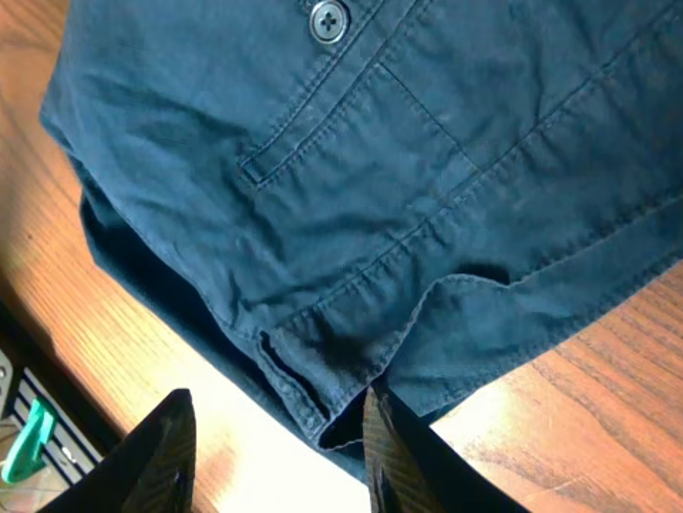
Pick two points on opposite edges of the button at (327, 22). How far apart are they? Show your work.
Physical size ≈ 1.4 cm
Edges: (310, 22), (347, 22)
Size in pixels = 347 − 310 = 37 px
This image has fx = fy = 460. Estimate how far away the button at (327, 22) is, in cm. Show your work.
Distance from the camera = focal length × physical size ÷ size in pixels = 460 × 1.4 ÷ 37 = 17.4 cm
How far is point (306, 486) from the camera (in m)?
0.245
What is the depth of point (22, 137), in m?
0.324
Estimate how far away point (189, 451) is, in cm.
9.3
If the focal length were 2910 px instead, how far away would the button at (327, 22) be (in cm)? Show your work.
Distance from the camera = focal length × physical size ÷ size in pixels = 2910 × 1.4 ÷ 37 = 110.1 cm
